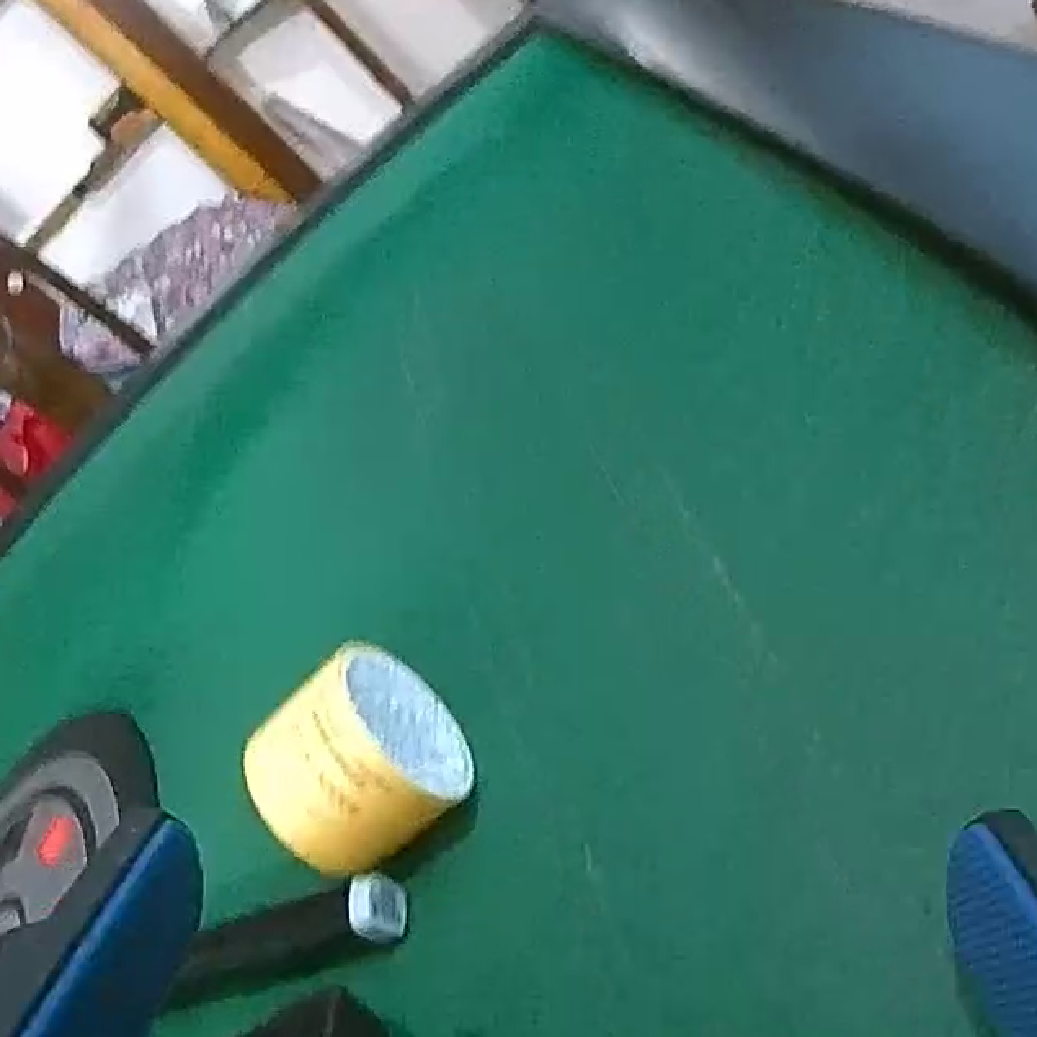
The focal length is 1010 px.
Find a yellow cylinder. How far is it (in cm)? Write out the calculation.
Location: (358, 763)
Edges: (296, 690), (414, 838)
Size in the image = √((414 - 296)² + (838 - 690)²) = 189 px
True size ≈ 3.9 cm
Depth = focal length · true size / size in the image = 1010 · 3.9 / 189 = 20.8 cm
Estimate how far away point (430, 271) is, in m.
0.405
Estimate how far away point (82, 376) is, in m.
1.478
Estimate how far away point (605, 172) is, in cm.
35.6
